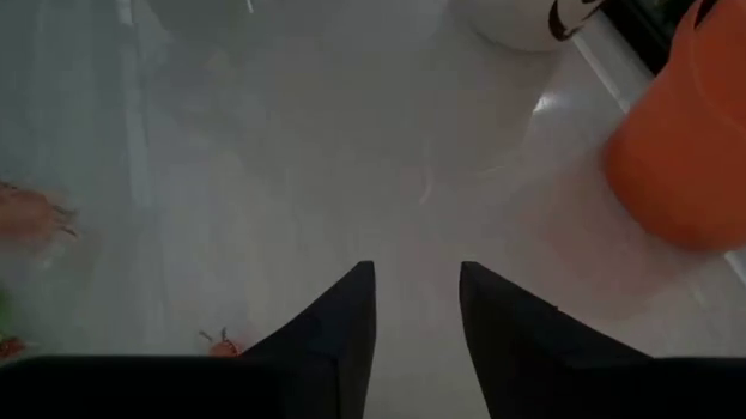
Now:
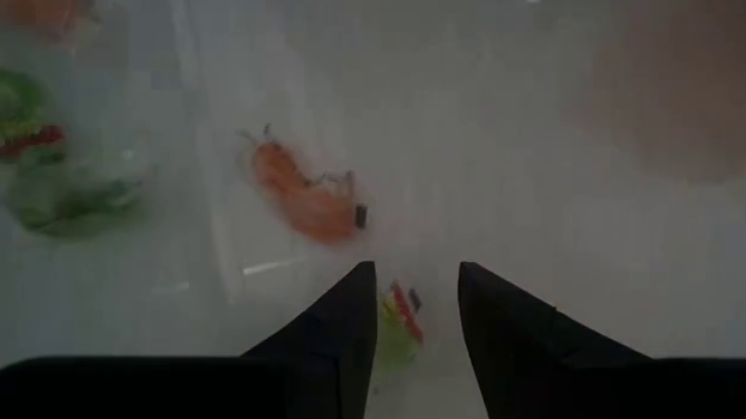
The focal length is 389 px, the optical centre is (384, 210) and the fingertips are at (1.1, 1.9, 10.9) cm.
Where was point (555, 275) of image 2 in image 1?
out of view
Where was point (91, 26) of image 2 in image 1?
[69, 239]
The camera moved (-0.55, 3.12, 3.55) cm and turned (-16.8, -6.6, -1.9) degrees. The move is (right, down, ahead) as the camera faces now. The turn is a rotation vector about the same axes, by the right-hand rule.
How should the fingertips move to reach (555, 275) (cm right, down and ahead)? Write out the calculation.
In image 1: out of view, so can't triangulate
Depth ≈ 16.3 cm
Right of the camera = (x − centre x) × depth / focal length = (555 − 384) × 16.3 / 389 = 7.2 cm
Down from the camera = (y − centre y) × depth / focal length = (275 − 210) × 16.3 / 389 = 2.7 cm
From the fingertips = (right, down, depth) − fingertips = (7.2, 2.7, 16.3) − (1.1, 1.9, 10.9) = (6.1, 0.8, 5.4) cm
Would the fingertips close on that exact spot? no
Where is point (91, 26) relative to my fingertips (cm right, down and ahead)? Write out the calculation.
In image 1: (69, 239)
Lens distortion: small
Corrected for the turn = (69, 239) rotated by (16.8, 6.6, 1.9) degrees = (132, 116)
Shift in y = 116 − 26 = 90 px
Pixels from centre = 116 − 210 = -94 px
Depth = (focal length × move down − pixels from centre × move ahead) / shift = (389 × 3.12 − (-94) × 3.55) / 90 = (1213.68 − (-333.7)) / 90 = 1547.38 / 90 = 17.2 cm
Right of the camera ≈ -13.2 cm
Down from the camera ≈ -8.2 cm
From the fingertips = (right, down, depth) − fingertips = (-13.2, -8.2, 17.2) − (1.1, 1.9, 10.9) = (-14.3, -10.1, 6.3) cm
Would the fingertips close on that exact spot? no
